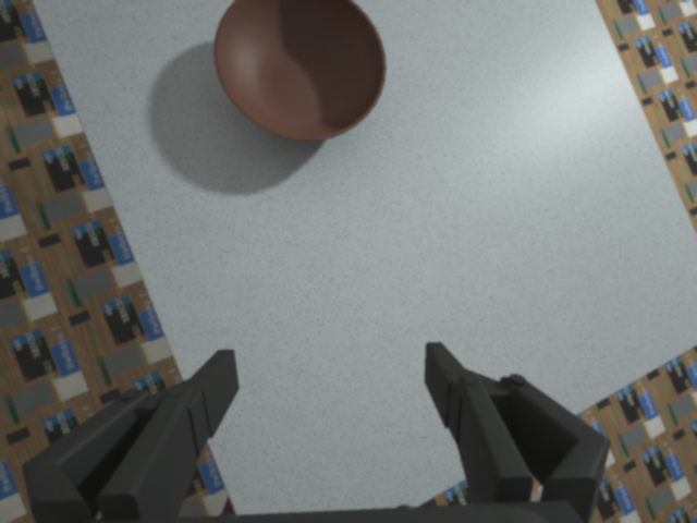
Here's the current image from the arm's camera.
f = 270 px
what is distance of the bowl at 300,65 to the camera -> 27.2 centimetres
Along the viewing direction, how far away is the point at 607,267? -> 30.7 centimetres
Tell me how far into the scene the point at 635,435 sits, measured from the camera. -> 97.9 centimetres
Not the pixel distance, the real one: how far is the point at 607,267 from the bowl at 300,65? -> 40.3 centimetres
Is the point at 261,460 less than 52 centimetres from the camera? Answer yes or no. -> yes
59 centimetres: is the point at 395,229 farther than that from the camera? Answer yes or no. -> no
